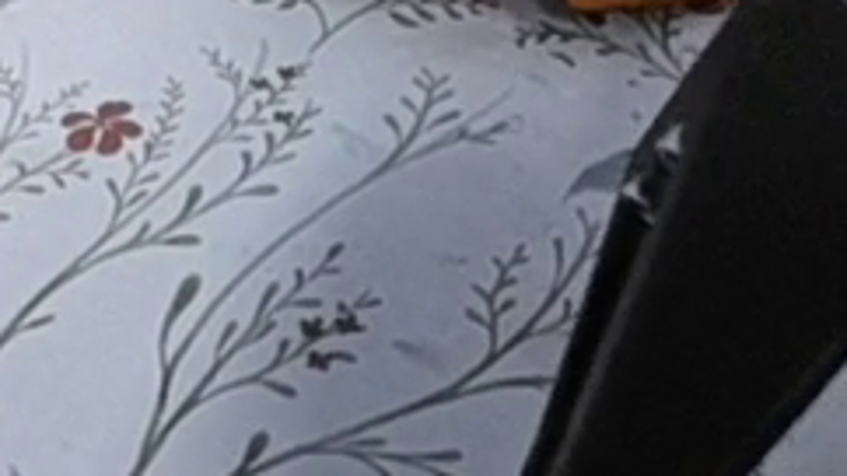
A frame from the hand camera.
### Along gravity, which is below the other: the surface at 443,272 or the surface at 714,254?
the surface at 443,272

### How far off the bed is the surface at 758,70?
3.6 inches

